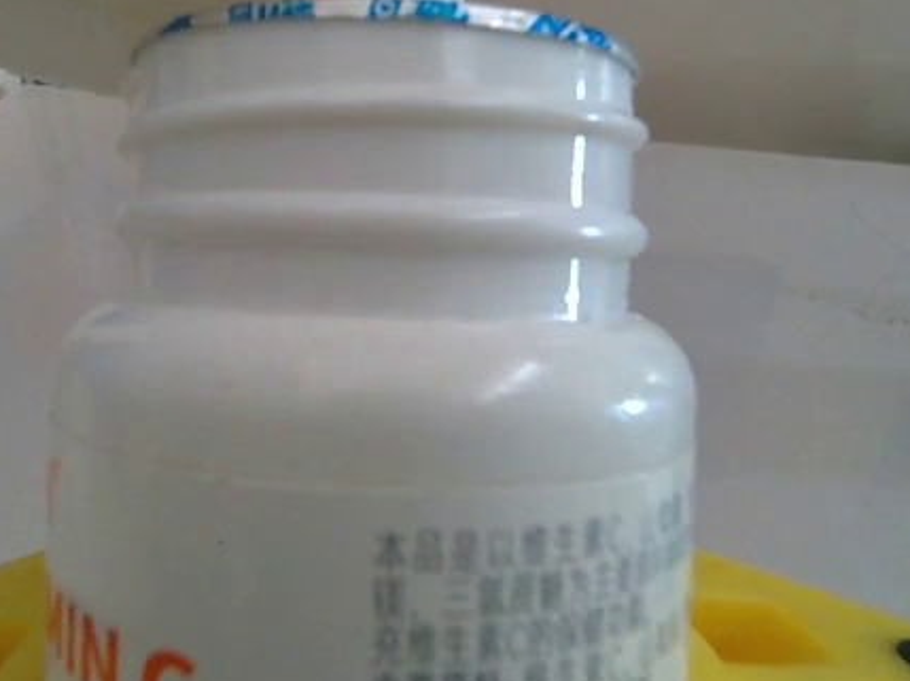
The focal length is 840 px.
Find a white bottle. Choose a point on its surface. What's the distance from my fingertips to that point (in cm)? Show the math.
Where the fingertips would meet: pixel (348, 561), depth ≈ 9.4 cm
White bottle: pixel (372, 459), depth ≈ 4.6 cm
Ahead = object depth - fingertip depth = 4.6 - 9.4 = -4.8 cm
Right of the fingertips ≈ 0.1 cm
Down from the fingertips ≈ -2.3 cm
Total distance = √(ahead² + right² + down²) = √((-4.8)² + 0.1² + (-2.3)²) = 5.3 cm
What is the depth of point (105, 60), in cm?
6.6
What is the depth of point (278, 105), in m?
0.051
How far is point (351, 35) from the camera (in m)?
0.051
